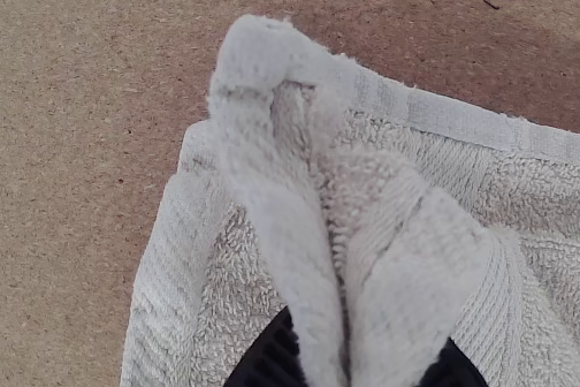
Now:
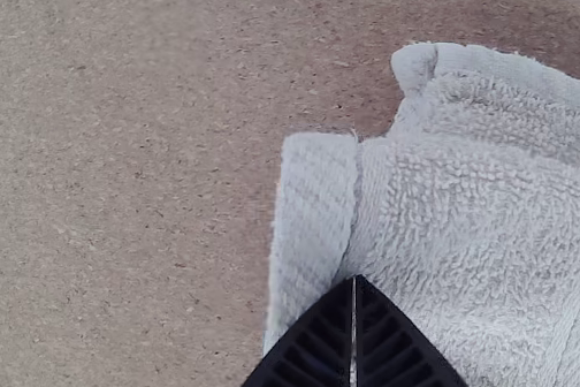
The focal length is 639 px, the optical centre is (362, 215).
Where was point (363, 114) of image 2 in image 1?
[150, 137]
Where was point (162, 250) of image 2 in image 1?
[0, 273]
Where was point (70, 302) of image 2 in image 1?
out of view
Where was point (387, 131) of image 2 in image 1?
[171, 152]
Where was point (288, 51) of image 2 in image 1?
[86, 84]
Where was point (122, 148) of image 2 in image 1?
out of view
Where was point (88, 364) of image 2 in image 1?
out of view
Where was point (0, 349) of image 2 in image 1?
out of view
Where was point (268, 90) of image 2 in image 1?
[71, 123]
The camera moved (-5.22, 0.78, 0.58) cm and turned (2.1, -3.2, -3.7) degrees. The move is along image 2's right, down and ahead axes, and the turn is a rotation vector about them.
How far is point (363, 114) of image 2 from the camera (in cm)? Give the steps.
Match in image 1: (150, 137)
Lens distortion: too large to triangulate
Depth ≈ 17.9 cm
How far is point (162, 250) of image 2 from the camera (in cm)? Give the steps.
Match in image 1: (0, 273)
Lens distortion: too large to triangulate
Depth ≈ 17.3 cm
